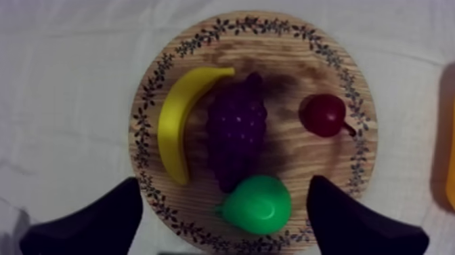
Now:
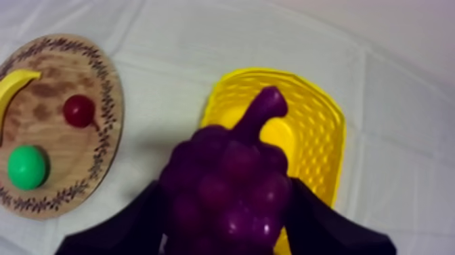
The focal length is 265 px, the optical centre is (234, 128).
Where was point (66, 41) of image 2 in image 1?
[258, 21]
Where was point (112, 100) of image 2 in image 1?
[358, 95]
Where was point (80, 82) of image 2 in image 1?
[304, 74]
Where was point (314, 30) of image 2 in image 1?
out of view
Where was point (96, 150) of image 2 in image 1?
[352, 160]
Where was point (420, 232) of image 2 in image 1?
out of view
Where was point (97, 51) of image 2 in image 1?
[315, 31]
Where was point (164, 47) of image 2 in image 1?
[385, 22]
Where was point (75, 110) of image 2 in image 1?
[331, 117]
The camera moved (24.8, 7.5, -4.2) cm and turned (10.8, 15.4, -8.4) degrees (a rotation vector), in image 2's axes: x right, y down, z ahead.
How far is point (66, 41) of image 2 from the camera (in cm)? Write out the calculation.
Match in image 1: (258, 21)
Lens distortion: too large to triangulate
Estimated depth ≈ 36.7 cm
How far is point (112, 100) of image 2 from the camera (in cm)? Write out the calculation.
Match in image 1: (358, 95)
Lens distortion: too large to triangulate
Estimated depth ≈ 36.1 cm
